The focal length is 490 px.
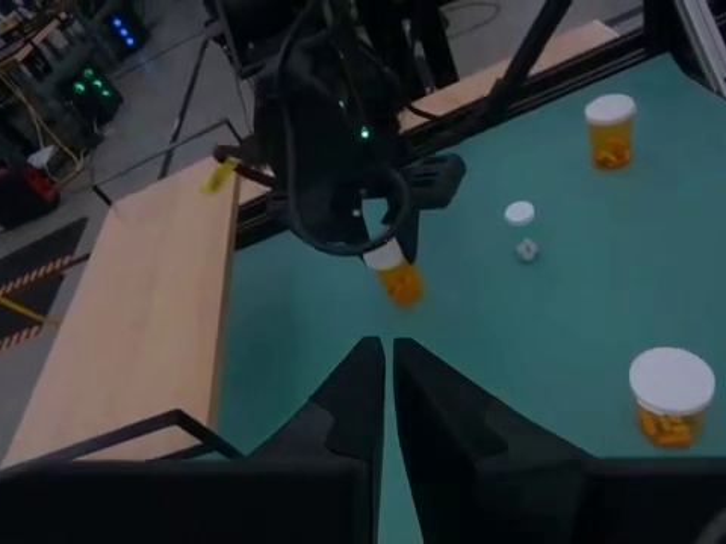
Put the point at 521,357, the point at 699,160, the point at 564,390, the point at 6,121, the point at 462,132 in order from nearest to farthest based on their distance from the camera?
1. the point at 564,390
2. the point at 521,357
3. the point at 699,160
4. the point at 462,132
5. the point at 6,121

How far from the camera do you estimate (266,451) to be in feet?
0.196

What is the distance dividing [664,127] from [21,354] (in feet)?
9.103

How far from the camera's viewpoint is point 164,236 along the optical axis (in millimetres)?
514

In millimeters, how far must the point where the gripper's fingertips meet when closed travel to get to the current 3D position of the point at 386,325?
407

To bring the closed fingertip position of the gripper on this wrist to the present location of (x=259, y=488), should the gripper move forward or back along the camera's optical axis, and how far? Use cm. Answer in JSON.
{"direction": "back", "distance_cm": 7.5}

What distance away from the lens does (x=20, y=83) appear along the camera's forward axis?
3.613 meters

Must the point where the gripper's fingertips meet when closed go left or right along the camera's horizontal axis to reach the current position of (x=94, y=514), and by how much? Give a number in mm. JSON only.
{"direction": "left", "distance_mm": 25}

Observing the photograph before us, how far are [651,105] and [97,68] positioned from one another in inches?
186.89

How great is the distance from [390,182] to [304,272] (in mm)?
262

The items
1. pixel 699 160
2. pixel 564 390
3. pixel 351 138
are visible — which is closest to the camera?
pixel 351 138

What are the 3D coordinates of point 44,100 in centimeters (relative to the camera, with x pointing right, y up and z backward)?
(-248.3, 133.9, -369.4)

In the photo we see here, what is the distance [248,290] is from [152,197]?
0.168 metres

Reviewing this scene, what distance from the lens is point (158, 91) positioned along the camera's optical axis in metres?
4.335

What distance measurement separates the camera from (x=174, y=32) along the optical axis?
4902mm

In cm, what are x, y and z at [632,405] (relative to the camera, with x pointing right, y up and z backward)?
(20.2, -10.0, -37.2)

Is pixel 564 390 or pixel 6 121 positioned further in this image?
pixel 6 121

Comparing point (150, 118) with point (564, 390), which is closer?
point (564, 390)

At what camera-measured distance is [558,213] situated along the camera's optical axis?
0.523m

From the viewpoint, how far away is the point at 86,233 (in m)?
2.986

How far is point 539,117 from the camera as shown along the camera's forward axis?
2.097ft

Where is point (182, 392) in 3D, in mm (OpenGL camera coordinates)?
(-131, -87, -348)

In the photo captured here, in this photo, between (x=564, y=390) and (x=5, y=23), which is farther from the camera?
(x=5, y=23)

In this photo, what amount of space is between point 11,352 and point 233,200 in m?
2.560

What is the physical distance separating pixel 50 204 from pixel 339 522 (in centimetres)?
416.7

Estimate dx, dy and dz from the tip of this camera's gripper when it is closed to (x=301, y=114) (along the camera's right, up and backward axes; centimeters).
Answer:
(-4.3, 11.5, -18.4)

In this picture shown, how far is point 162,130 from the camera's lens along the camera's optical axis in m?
3.654
